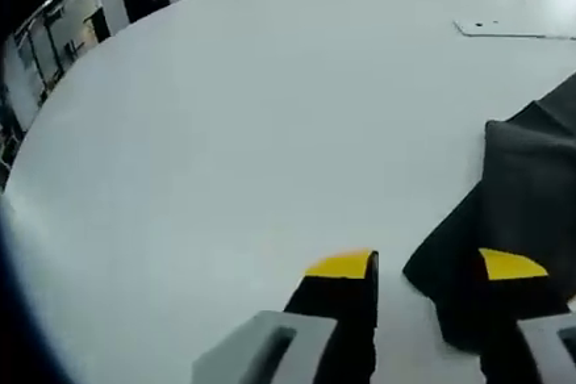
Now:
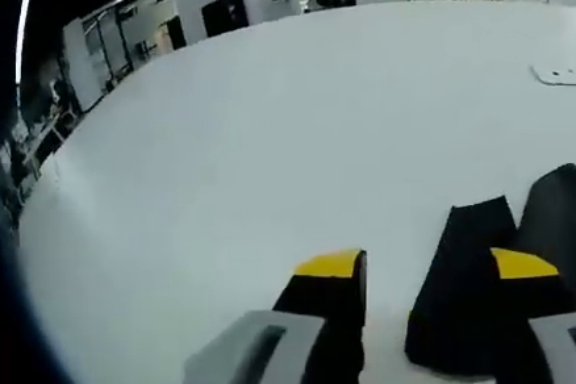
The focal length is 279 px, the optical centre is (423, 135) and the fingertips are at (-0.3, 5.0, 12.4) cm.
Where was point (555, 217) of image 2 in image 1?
[495, 180]
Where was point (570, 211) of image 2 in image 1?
[503, 172]
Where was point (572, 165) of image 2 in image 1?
[500, 122]
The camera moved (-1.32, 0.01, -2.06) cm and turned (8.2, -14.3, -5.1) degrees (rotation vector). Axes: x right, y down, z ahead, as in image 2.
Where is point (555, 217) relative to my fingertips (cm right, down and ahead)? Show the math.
In image 1: (495, 180)
Lens distortion: too large to triangulate
Depth ≈ 16.7 cm
Right of the camera ≈ 8.9 cm
Down from the camera ≈ 5.5 cm
From the fingertips = (right, down, depth) - fingertips = (8.9, 5.5, 16.7) - (-0.3, 5.0, 12.4) = (9.2, 0.5, 4.3) cm
Between the fingers? no
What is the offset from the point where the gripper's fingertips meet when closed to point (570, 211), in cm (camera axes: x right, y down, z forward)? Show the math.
In image 1: (503, 172)
Lens distortion: too large to triangulate
Depth ≈ 17.1 cm
Right of the camera ≈ 10.3 cm
Down from the camera ≈ 5.3 cm
From the fingertips = (right, down, depth) - fingertips = (10.3, 5.3, 17.1) - (-0.3, 5.0, 12.4) = (10.6, 0.3, 4.7) cm
Between the fingers? no
